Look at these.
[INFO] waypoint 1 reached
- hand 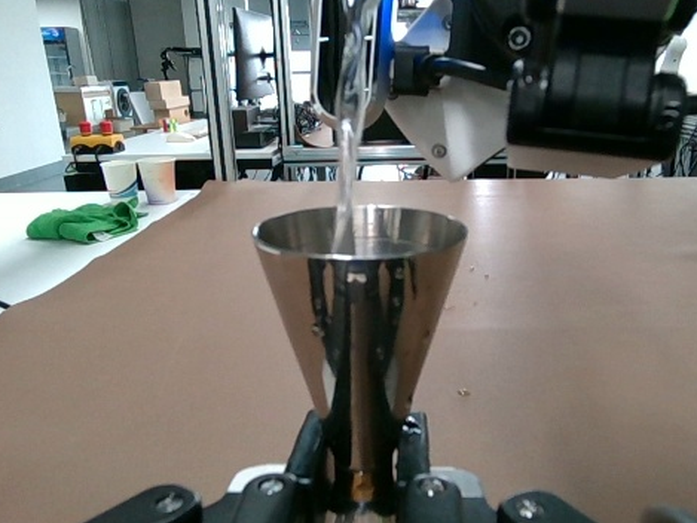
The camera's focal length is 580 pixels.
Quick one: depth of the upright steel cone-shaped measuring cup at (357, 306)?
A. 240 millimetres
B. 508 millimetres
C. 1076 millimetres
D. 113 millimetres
D
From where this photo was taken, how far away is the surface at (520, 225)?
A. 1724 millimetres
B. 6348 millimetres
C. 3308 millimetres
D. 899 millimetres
D
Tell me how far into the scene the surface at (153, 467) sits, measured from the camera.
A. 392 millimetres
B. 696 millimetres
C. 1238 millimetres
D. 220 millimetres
A
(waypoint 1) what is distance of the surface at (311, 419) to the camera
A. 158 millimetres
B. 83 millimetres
A
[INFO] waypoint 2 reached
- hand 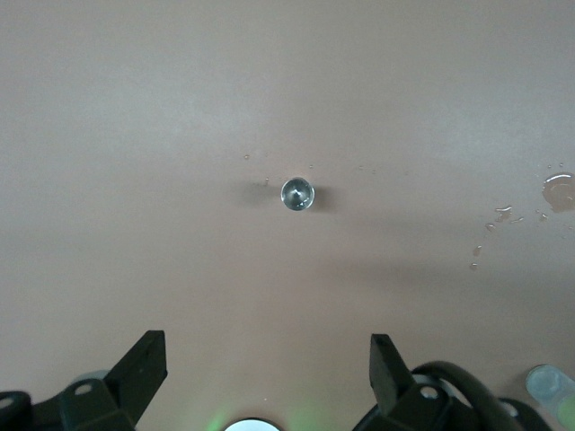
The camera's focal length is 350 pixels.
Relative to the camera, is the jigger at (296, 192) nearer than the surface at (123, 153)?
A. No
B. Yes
B
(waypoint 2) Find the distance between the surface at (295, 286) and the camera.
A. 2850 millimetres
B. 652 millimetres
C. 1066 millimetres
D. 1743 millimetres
B
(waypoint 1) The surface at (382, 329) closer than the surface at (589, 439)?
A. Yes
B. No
A
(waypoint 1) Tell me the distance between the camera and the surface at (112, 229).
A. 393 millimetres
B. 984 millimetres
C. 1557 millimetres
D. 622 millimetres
B
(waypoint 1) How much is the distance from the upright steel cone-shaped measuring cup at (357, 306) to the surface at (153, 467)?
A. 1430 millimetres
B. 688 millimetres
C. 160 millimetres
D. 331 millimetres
D
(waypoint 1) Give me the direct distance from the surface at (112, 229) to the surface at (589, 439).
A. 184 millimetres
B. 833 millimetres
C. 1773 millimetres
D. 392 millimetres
B
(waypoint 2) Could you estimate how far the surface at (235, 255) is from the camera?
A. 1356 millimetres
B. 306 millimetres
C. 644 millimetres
C
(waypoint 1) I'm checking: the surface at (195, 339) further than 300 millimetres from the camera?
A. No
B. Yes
B
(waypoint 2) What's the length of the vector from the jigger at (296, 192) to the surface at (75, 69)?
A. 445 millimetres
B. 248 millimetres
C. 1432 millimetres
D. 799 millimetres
A
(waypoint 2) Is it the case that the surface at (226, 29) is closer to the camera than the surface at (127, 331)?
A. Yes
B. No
A
